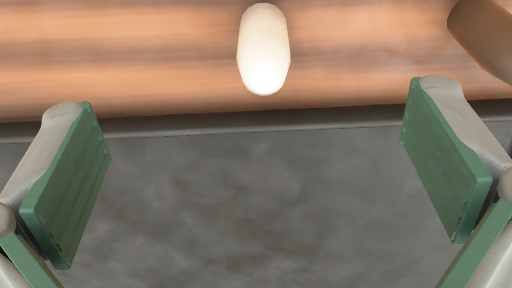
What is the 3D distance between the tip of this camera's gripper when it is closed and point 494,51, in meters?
0.202

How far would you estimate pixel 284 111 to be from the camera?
36.3cm

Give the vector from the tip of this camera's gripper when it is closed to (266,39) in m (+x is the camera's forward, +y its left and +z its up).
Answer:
(0.129, -0.008, 0.057)

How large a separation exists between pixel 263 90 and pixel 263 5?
87 millimetres

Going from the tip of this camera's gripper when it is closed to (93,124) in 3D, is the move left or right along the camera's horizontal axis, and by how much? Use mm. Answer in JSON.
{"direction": "left", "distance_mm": 49}

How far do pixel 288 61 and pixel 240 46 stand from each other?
32mm

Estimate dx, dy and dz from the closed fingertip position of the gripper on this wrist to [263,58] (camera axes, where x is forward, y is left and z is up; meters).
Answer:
(0.116, -0.006, 0.043)

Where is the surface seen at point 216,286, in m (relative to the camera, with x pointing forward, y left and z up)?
(0.513, 0.048, -0.172)

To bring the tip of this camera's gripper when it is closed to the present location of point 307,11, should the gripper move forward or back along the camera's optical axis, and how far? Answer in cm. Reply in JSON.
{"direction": "forward", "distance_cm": 18.5}

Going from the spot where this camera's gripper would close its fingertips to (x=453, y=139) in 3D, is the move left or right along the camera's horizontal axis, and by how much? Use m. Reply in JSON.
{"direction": "right", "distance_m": 0.050}

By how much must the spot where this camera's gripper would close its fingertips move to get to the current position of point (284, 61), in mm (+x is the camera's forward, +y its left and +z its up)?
(126, -19, 43)

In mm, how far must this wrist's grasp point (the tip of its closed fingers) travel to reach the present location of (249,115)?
226

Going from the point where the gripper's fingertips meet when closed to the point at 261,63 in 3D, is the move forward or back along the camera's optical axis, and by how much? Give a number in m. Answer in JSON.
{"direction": "forward", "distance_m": 0.115}

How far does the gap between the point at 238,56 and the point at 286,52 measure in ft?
0.102

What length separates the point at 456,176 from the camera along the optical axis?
0.340 ft

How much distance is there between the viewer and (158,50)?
13.42 inches

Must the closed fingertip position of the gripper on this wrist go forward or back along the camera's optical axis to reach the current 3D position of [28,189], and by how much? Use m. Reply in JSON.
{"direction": "back", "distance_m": 0.035}

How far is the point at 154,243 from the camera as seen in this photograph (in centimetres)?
46.8

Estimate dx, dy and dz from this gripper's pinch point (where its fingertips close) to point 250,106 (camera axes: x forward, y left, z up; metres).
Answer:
(0.235, 0.004, 0.025)

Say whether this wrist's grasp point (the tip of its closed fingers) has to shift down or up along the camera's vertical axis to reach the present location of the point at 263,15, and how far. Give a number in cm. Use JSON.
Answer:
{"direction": "up", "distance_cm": 8.2}
